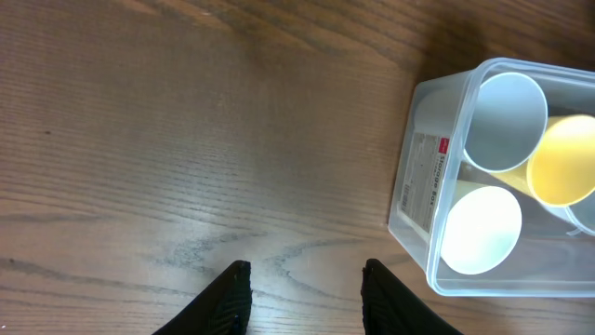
the white cup seen at (484,221) separation from fingertips - 21.5 cm.
camera-to-container seen at (546,269) distance - 39.1 cm.
the container seen at (546,269) side-to-side offset from the jaws - 32.2 cm right.
